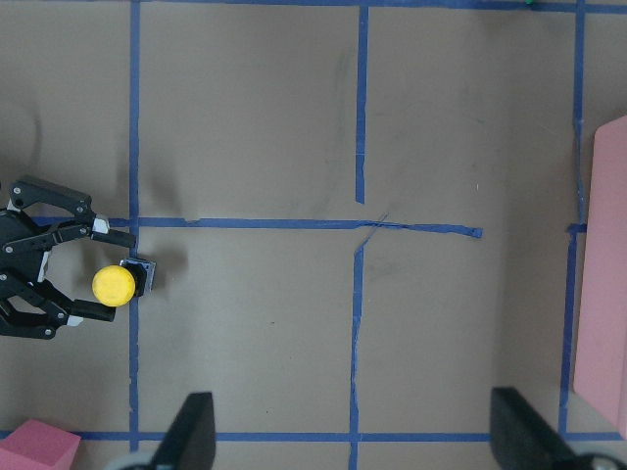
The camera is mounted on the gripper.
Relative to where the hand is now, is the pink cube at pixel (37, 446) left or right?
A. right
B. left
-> B. left
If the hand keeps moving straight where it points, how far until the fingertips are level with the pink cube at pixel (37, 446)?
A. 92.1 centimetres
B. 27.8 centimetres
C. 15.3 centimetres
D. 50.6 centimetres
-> B. 27.8 centimetres
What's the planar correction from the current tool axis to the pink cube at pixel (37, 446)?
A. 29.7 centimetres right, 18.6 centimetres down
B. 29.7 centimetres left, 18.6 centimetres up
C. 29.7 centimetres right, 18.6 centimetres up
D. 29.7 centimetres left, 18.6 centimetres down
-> D. 29.7 centimetres left, 18.6 centimetres down
